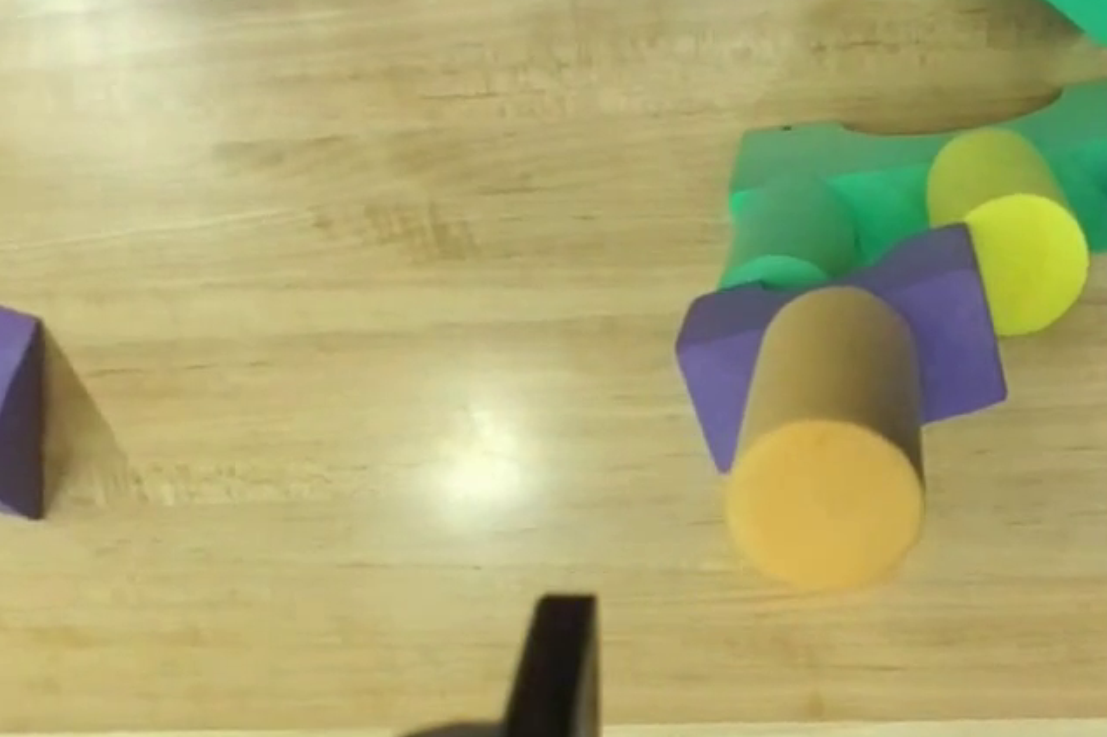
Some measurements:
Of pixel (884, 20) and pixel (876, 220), pixel (884, 20) is lower.
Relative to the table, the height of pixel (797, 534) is 10 inches.
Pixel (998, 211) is 6 inches above the table.
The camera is 19 inches above the table.
